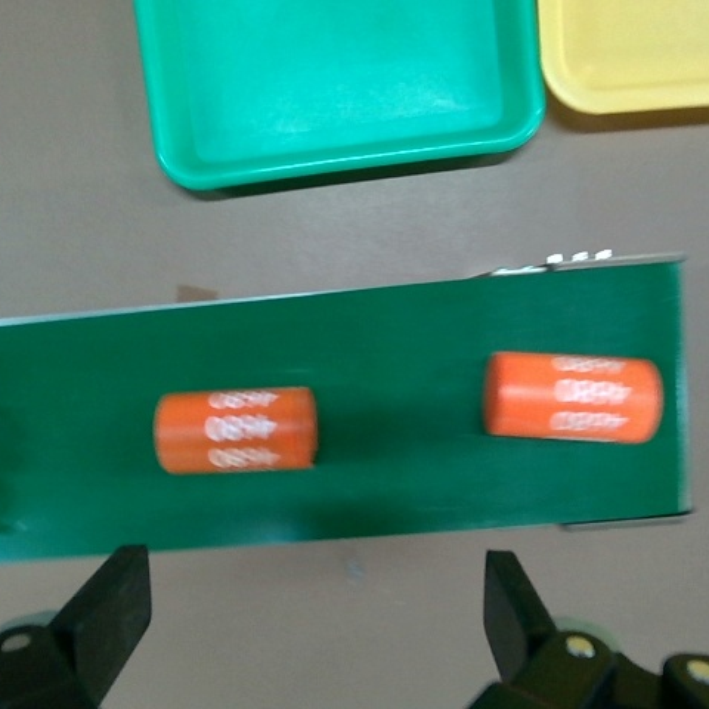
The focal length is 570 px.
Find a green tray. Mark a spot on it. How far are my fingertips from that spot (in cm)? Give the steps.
Where the fingertips would meet: at (321, 565), depth ≈ 16.4 cm
Green tray: at (71, 480), depth ≈ 34.5 cm
Forward = object depth - fingertip depth = 34.5 - 16.4 = 18.1 cm
Right of the fingertips ≈ -16.4 cm
Down from the fingertips ≈ 1.5 cm
Total distance = √(forward² + right² + down²) = √(18.1² + (-16.4)² + 1.5²) = 24.5 cm
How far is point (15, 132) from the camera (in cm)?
39.6
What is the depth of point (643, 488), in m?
0.340
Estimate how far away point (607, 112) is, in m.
0.359
